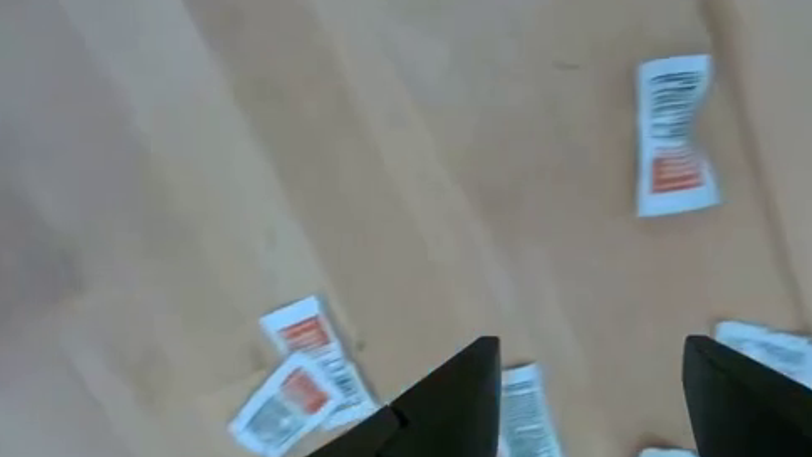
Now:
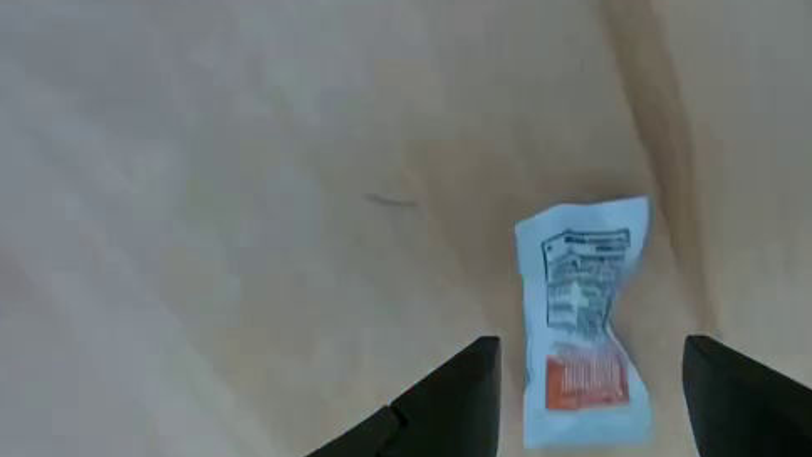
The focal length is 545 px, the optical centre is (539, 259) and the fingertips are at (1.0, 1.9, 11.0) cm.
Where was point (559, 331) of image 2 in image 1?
[659, 140]
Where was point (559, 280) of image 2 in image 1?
[658, 106]
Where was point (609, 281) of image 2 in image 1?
[688, 103]
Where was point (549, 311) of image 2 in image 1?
[651, 128]
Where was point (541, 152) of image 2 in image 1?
[648, 29]
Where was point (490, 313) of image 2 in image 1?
[618, 137]
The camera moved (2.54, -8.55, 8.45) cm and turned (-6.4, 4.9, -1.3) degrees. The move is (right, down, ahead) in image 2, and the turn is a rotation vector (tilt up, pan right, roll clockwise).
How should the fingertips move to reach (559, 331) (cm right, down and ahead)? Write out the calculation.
Same point in image 1: (659, 140)
Lens distortion: small
Corrected for the turn = (659, 140) rotated by (6.4, -4.9, 1.3) degrees = (617, 79)
Shift in y = 79 - 331 = -252 px
Pixels from centre = 79 - 259 = -180 px
Depth = (focal length · move down - pixels from centre · move ahead) / shift = (545 · (-8.55) - (-180) · 8.45) / (-252) = (-4659.75 - (-1521)) / (-252) = -3138.75 / (-252) = 12.5 cm
Right of the camera = (x - centre x) · depth / focal length = (559 - 539) · 12.5 / 545 = 0.5 cm
Down from the camera = (y - centre y) · depth / focal length = (331 - 259) · 12.5 / 545 = 1.7 cm
From the fingertips = (right, down, depth) - fingertips = (0.5, 1.7, 12.5) - (1.0, 1.9, 11.0) = (-0.5, -0.2, 1.5) cm
Between the fingers? no
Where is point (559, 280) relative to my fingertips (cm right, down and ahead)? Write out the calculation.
Same point in image 1: (658, 106)
Lens distortion: small
Corrected for the turn = (658, 106) rotated by (6.4, -4.9, 1.3) degrees = (618, 43)
Shift in y = 43 - 280 = -237 px
Pixels from centre = 43 - 259 = -216 px
Depth = (focal length · move down - pixels from centre · move ahead) / shift = (545 · (-8.55) - (-216) · 8.45) / (-237) = (-4659.75 - (-1825.2)) / (-237) = -2834.55 / (-237) = 12.0 cm
Right of the camera = (x - centre x) · depth / focal length = (559 - 539) · 12.0 / 545 = 0.4 cm
Down from the camera = (y - centre y) · depth / focal length = (280 - 259) · 12.0 / 545 = 0.5 cm
From the fingertips = (right, down, depth) - fingertips = (0.4, 0.5, 12.0) - (1.0, 1.9, 11.0) = (-0.6, -1.4, 1.0) cm
Between the fingers? maybe
